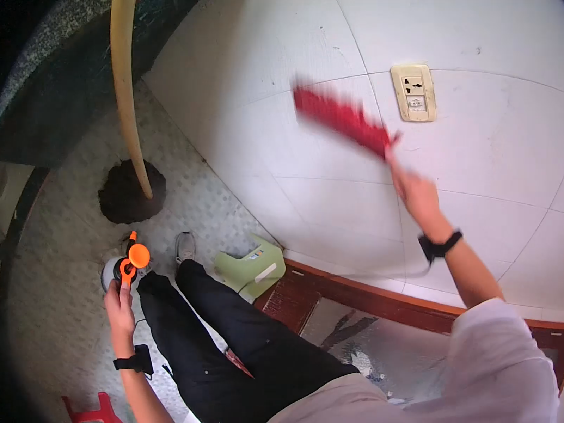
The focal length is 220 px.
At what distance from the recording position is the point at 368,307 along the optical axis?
0.965 metres

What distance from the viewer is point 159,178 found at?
760 millimetres

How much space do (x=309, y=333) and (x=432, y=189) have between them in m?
0.982

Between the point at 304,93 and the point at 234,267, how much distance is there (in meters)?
0.856

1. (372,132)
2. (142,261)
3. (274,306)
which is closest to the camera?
(142,261)

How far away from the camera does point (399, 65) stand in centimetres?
26.0

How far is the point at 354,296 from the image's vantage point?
1007 mm

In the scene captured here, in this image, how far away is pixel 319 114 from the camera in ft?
1.454

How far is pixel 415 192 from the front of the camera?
0.366 meters

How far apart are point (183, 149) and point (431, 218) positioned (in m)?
0.973

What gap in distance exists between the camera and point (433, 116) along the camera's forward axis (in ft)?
0.972

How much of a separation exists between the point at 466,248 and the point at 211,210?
3.417 feet

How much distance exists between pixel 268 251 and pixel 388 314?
27.69 inches

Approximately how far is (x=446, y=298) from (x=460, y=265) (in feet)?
2.157

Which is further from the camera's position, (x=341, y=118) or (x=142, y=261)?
(x=341, y=118)

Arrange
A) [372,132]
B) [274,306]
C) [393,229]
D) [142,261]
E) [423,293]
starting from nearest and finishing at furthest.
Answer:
1. [142,261]
2. [372,132]
3. [393,229]
4. [423,293]
5. [274,306]

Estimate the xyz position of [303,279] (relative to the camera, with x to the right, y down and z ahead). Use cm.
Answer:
(12.5, 41.2, 126.3)

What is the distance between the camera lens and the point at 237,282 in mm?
1071

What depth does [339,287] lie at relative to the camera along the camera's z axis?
107.6cm

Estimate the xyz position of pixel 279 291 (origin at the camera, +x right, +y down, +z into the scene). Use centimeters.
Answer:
(-2.3, 51.4, 132.3)

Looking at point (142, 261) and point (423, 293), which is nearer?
point (142, 261)

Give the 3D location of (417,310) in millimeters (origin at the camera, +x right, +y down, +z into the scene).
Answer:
(616, 465, 781)

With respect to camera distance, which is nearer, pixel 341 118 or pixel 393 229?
pixel 341 118
